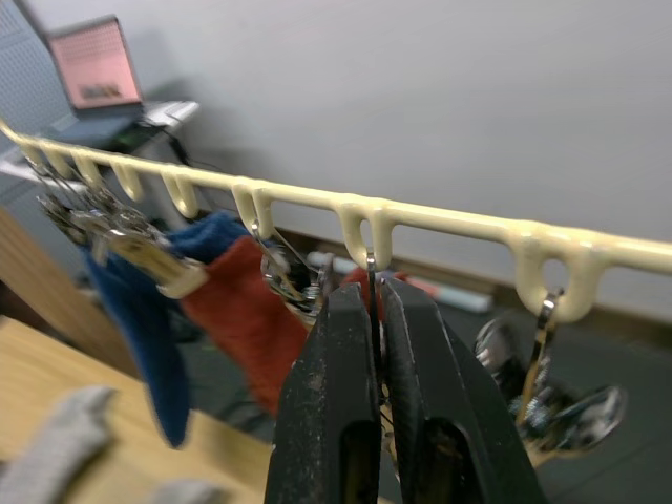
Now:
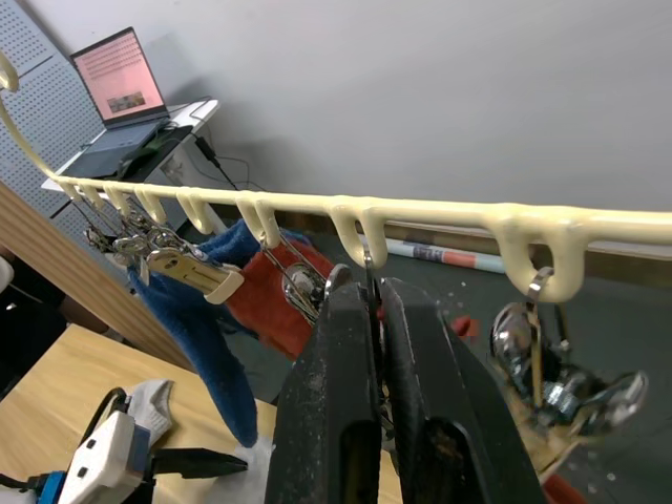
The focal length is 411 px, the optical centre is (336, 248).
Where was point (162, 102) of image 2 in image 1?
[138, 96]
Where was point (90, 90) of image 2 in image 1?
[62, 74]
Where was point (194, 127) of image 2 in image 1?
[170, 127]
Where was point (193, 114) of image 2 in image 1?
[170, 114]
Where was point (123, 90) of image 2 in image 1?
[97, 78]
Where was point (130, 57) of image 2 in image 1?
[110, 44]
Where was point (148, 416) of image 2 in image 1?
[81, 427]
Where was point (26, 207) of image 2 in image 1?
out of view
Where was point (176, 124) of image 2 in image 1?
[151, 121]
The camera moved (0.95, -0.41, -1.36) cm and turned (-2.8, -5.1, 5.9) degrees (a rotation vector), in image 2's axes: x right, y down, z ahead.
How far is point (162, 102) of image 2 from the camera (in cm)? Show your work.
In image 1: (138, 96)
Lens distortion: small
Corrected for the turn = (138, 96) rotated by (2.8, 5.1, -5.9) degrees = (163, 98)
Shift in y = 98 - 102 = -4 px, too small to triangulate
Estimated depth ≈ 115.9 cm
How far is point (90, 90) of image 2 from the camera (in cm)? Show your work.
In image 1: (62, 74)
Lens distortion: small
Corrected for the turn = (62, 74) rotated by (2.8, 5.1, -5.9) degrees = (91, 87)
Shift in y = 87 - 90 = -3 px, too small to triangulate
Estimated depth ≈ 127.3 cm
